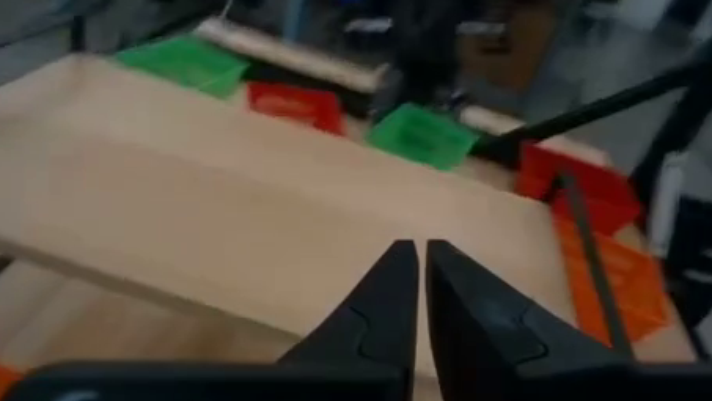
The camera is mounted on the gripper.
(1) What's the front-to-back distance from the surface at (327, 277) to the surface at (576, 63), relative to the camera? Measure in centimetres. Digits only.
Solution: 382.8
(2) How far would I have to move to get from the surface at (459, 324) to the surface at (576, 63) in a straight line? Measure in centimetres. Digits only.
Solution: 456.8
(3) Tell me how far into the scene the surface at (266, 205) sits, measured from the camera. Measure in centimetres. Digits only.
Solution: 31.2
(4) How far is the surface at (227, 121) from where the picture was taken? Measure in centimetres. Digits only.
Solution: 37.2
(5) Is the surface at (220, 194) less than 20 cm from the camera?
Solution: Nope
(6) The surface at (220, 194) from the surface at (327, 277), distance? Measure in centimetres. Digits only.
Solution: 8.6
(7) For the surface at (134, 0) and the surface at (459, 324), whose distance to the camera is larger?
Solution: surface at (134, 0)
